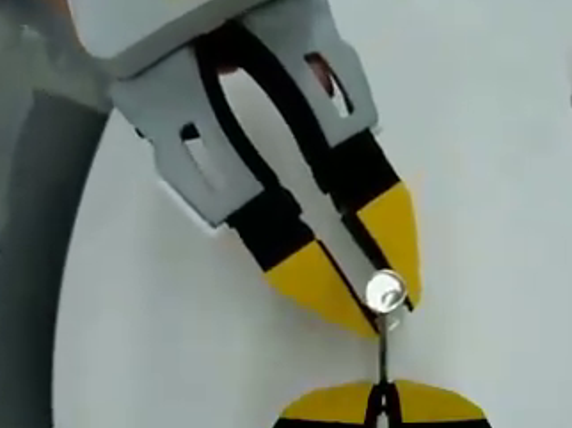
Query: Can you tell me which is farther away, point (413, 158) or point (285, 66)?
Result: point (413, 158)
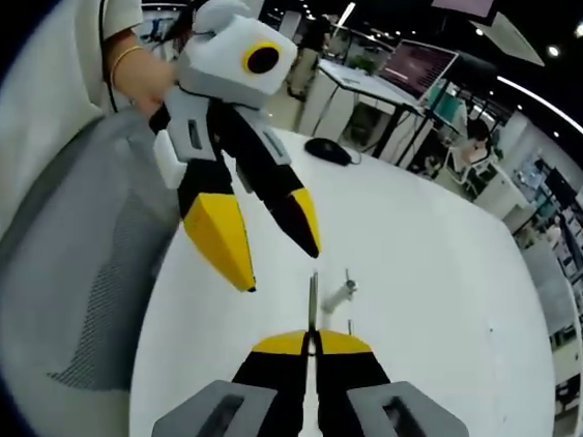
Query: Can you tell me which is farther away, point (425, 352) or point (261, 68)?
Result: point (425, 352)
